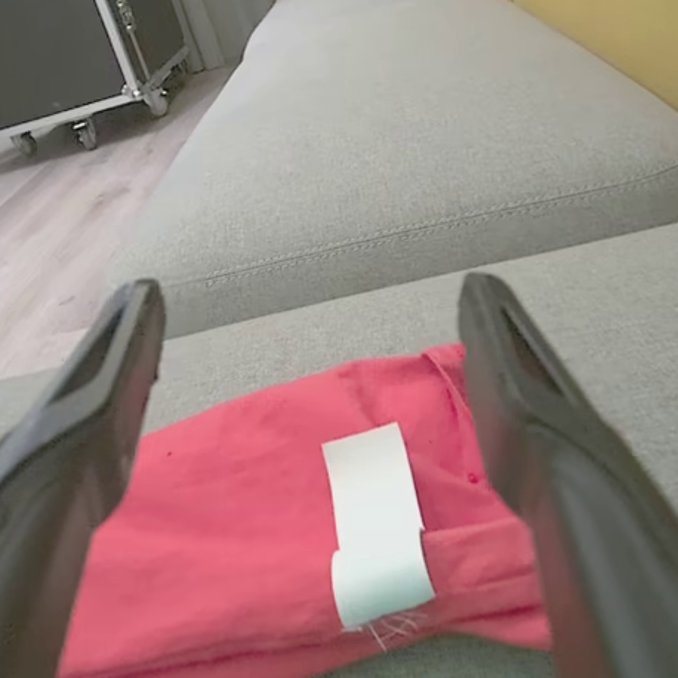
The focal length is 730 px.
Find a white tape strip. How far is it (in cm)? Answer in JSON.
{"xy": [382, 581], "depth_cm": 19.2}
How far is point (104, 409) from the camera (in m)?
0.085
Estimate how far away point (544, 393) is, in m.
0.085
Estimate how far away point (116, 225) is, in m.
1.857
